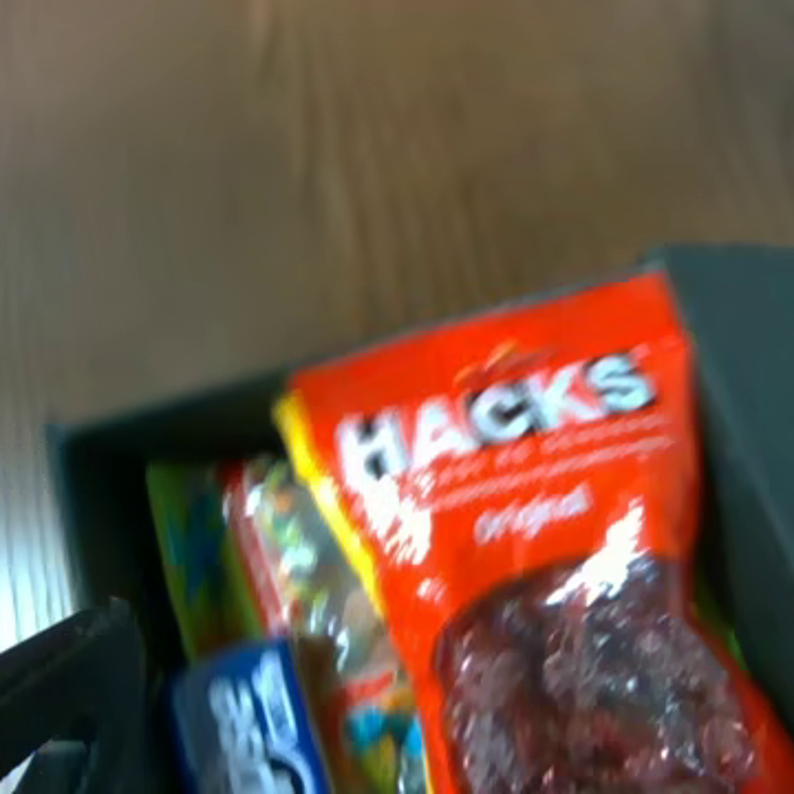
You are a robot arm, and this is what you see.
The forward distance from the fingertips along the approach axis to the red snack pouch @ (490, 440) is 4.0 in.
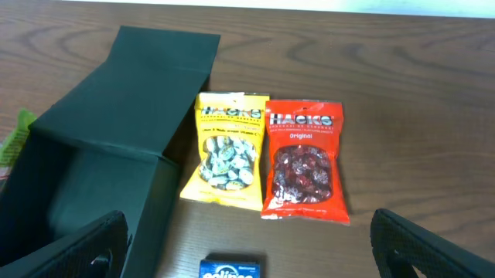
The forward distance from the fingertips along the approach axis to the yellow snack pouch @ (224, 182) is 8.4 in.
